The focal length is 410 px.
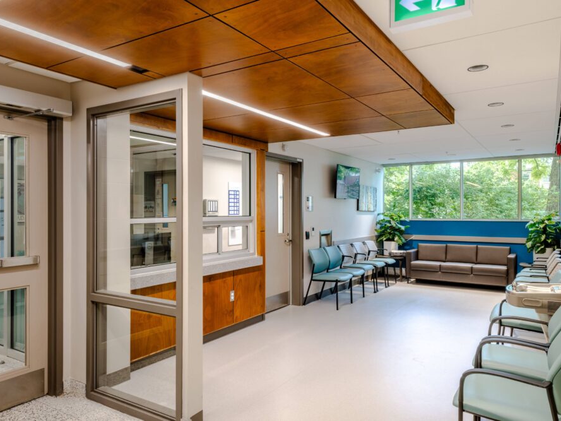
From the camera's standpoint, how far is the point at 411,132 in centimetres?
574

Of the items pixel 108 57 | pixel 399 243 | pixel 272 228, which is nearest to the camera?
pixel 108 57

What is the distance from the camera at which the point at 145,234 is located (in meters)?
3.22

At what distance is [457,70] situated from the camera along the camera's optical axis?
3.31m

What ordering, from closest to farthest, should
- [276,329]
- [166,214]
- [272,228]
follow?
[166,214], [276,329], [272,228]

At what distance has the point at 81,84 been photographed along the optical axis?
10.7 ft

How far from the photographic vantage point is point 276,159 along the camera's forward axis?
5.97 meters

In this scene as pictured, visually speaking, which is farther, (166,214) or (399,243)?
(399,243)

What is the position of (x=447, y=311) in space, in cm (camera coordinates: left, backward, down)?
(-244, -606, 148)

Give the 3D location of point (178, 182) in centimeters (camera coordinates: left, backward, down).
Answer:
(67, -273, -18)

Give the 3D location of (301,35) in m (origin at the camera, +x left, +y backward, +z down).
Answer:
(-0.11, -2.16, -0.91)

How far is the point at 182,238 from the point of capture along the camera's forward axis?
2.72 meters

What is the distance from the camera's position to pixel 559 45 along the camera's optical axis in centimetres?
282

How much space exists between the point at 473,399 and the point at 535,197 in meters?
7.30

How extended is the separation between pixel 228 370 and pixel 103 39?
9.54ft

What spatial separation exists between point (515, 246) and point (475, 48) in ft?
21.9

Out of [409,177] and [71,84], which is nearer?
[71,84]

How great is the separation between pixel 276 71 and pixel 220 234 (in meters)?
2.54

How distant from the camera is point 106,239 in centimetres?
318

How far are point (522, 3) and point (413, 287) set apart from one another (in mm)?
6511

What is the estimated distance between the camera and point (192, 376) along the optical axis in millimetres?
2702

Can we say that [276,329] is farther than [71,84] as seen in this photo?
Yes

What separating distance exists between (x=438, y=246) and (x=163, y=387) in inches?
284
